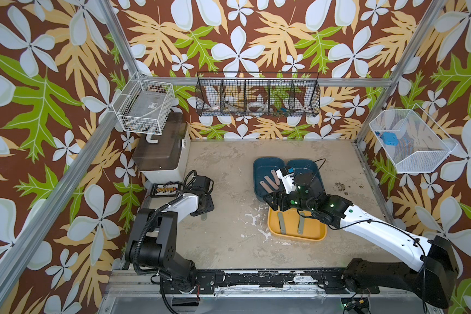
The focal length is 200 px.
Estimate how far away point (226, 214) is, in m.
0.931
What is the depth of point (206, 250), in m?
0.832
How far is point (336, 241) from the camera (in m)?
0.854
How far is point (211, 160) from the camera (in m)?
1.137
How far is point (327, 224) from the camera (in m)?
0.543
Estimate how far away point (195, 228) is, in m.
0.894
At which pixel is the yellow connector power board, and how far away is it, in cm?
(157, 189), 98.7 cm
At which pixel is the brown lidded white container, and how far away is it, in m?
(166, 157), 0.878 m
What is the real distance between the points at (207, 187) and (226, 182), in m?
0.251
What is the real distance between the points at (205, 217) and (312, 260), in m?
0.495
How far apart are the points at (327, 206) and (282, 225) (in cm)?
37.5
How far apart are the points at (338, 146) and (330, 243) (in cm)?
60.9
